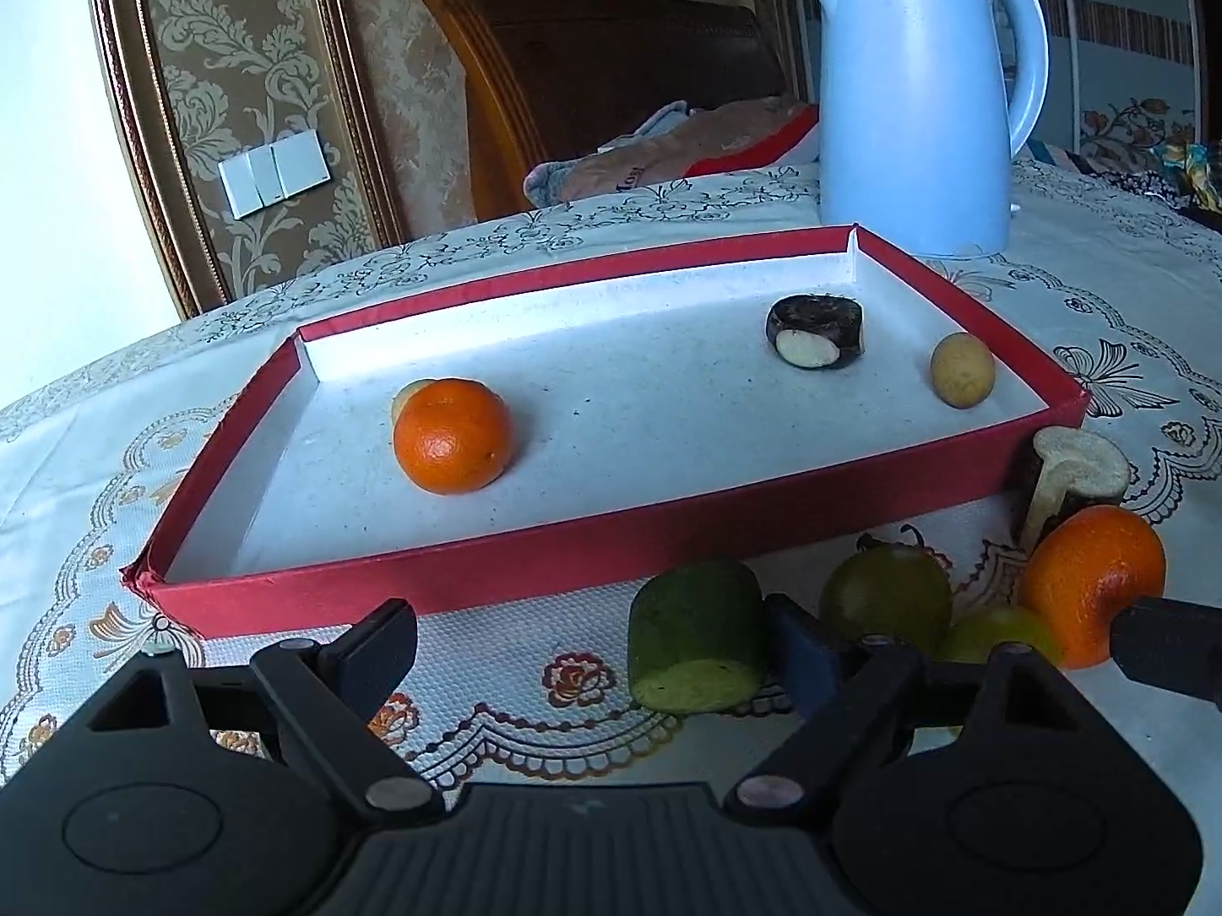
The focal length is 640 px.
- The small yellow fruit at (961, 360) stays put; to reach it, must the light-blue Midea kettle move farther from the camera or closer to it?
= closer
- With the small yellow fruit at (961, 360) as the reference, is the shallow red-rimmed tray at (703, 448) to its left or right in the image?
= left
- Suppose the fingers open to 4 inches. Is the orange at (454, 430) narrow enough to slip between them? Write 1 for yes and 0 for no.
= 1
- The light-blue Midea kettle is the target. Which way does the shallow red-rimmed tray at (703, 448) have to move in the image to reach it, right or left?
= right
